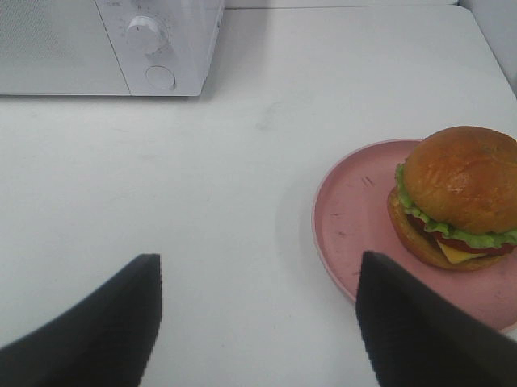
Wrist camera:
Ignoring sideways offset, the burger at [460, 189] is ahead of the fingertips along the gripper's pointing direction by eighteen centimetres.
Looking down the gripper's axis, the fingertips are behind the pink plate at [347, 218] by twenty-six centimetres.
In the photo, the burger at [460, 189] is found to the right of the gripper.
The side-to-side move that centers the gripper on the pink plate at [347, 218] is nine centimetres to the right.
